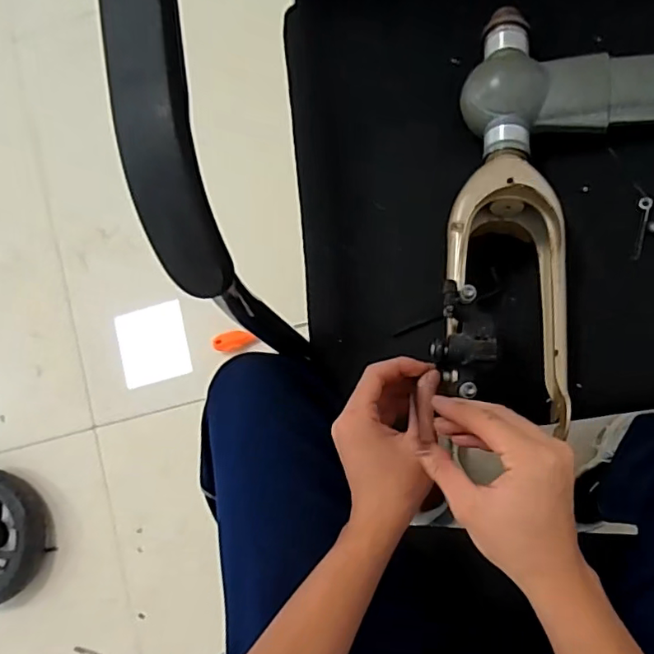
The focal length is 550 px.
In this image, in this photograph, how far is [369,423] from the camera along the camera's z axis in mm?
386

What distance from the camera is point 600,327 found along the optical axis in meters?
0.452

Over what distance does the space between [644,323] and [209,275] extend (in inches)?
14.06

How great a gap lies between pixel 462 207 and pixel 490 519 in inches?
10.23

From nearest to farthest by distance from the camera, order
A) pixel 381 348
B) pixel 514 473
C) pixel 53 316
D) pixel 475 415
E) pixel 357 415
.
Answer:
pixel 514 473
pixel 475 415
pixel 357 415
pixel 381 348
pixel 53 316

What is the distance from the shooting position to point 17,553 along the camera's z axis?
1.137 m

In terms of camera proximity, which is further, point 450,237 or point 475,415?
point 450,237

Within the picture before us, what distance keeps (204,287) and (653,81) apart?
394mm

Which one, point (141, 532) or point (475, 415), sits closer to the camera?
point (475, 415)

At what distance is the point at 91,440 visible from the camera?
1176 millimetres

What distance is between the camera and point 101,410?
3.891 ft

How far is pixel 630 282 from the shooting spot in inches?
17.67

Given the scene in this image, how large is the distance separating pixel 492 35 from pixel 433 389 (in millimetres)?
318

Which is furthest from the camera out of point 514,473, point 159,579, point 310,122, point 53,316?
point 53,316

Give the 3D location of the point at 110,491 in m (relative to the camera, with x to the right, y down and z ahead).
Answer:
(-0.411, 0.336, 1.139)

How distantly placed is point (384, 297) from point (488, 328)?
0.151m

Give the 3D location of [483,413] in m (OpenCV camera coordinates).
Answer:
(0.100, 0.055, 0.328)

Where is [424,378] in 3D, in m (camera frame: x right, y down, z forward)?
(0.078, 0.042, 0.416)

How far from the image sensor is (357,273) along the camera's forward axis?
55.1 centimetres

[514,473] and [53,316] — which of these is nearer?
[514,473]

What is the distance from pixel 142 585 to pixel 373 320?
86.4 cm

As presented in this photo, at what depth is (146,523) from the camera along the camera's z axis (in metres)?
1.128

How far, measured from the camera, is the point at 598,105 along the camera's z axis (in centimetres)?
46.3
